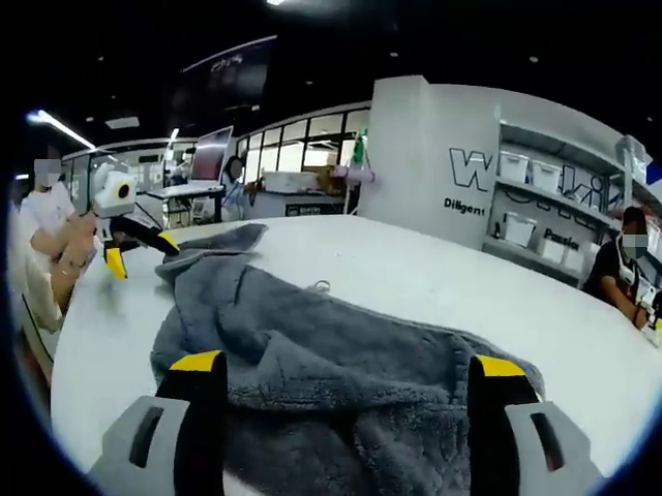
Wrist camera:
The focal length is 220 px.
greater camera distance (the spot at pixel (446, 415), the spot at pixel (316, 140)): The spot at pixel (316, 140).
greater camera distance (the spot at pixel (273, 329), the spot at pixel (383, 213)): The spot at pixel (383, 213).
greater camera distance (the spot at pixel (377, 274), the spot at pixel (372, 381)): The spot at pixel (377, 274).
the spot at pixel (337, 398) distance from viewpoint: 124 mm.
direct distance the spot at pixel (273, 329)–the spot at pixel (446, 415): 184 mm.
